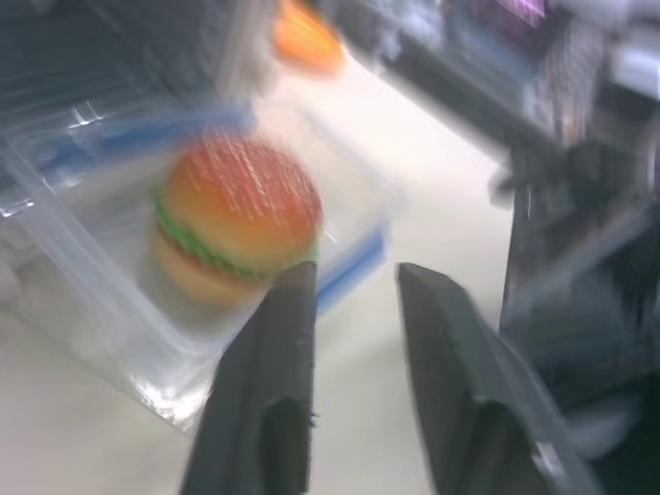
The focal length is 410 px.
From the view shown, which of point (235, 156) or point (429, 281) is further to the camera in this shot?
point (235, 156)

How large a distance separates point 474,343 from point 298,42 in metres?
0.58

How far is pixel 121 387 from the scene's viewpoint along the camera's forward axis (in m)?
0.21

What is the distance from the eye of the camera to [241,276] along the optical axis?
22.0 cm

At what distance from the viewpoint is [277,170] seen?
9.18 inches

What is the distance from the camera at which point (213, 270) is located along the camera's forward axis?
0.719 ft

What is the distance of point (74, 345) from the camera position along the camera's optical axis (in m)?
0.21

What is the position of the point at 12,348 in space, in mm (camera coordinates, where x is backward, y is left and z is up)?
(-201, 159, -50)

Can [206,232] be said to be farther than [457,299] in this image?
Yes

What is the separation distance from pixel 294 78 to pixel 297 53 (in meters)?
0.08

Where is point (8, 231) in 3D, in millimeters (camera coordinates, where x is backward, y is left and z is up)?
(-196, 157, 8)

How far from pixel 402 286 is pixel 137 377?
18.3cm

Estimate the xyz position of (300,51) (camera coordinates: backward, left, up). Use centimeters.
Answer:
(-55.4, 4.0, 27.1)

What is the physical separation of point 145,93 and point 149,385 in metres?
0.22

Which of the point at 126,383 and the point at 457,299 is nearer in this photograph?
the point at 457,299

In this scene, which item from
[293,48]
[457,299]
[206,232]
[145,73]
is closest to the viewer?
[457,299]

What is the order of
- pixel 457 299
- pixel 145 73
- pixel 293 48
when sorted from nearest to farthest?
pixel 457 299
pixel 145 73
pixel 293 48

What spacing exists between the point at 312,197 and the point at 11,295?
0.558 ft

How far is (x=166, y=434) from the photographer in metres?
0.21

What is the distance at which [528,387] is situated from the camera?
2.42 inches

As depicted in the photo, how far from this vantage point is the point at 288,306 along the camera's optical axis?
0.07 meters

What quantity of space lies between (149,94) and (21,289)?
0.17 metres

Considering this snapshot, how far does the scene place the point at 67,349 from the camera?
0.21m
